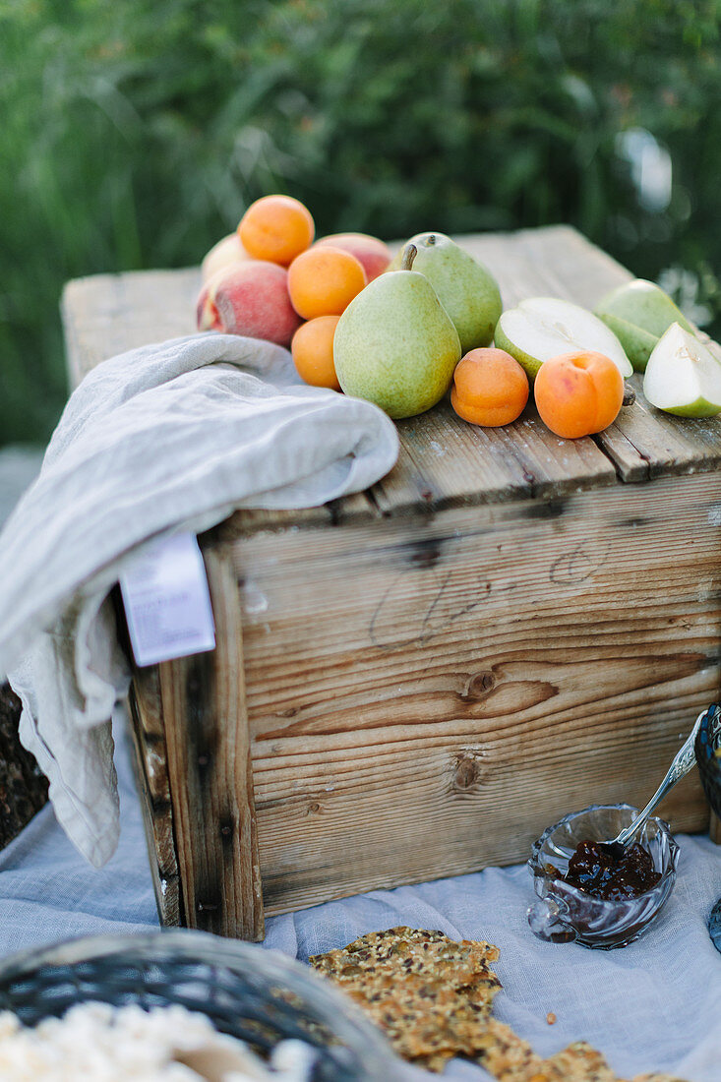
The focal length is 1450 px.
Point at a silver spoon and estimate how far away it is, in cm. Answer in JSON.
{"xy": [666, 785], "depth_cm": 86.1}
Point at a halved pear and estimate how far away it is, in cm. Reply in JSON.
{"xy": [556, 333], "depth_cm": 88.6}
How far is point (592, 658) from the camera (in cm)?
88.3
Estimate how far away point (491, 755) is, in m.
0.894
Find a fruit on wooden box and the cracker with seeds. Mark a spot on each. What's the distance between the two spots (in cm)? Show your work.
Fruit on wooden box: at (396, 344), depth ≈ 83.3 cm
Cracker with seeds: at (419, 988), depth ≈ 82.6 cm
Difference in the image plane ≈ 36.8 cm
Depth difference = 83.3 - 82.6 = 0.7 cm
Total distance = √(difference in the image plane² + depth difference²) = √(36.8² + 0.7²) = 36.8 cm
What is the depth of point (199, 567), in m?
0.766
